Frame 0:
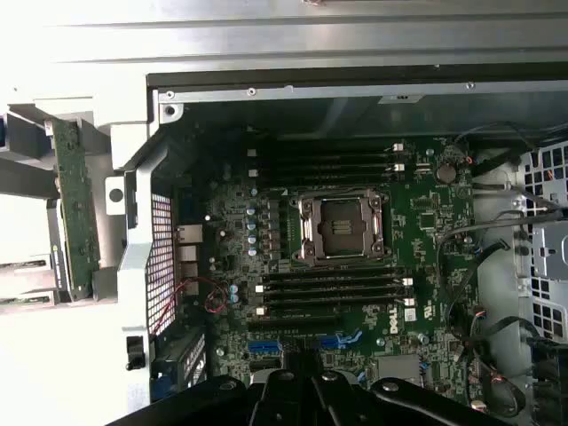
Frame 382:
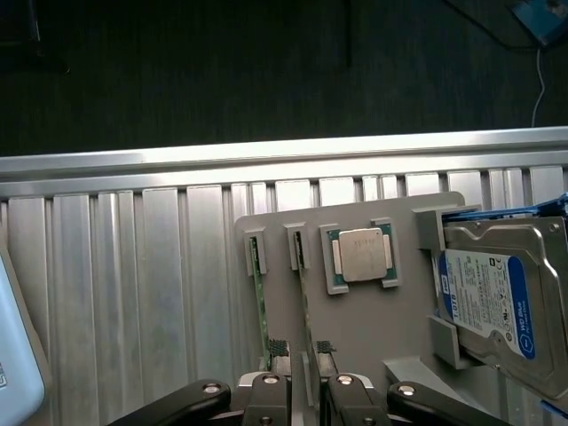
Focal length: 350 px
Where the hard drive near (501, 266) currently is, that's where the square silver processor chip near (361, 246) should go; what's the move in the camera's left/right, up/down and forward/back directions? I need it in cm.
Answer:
right by 6.7 / down by 0.6 / back by 8.3
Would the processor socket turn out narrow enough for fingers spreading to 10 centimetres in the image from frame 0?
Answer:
yes
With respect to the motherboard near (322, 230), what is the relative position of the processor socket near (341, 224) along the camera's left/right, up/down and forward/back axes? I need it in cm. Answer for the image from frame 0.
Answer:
right by 2.0 / up by 0.6 / forward by 0.0
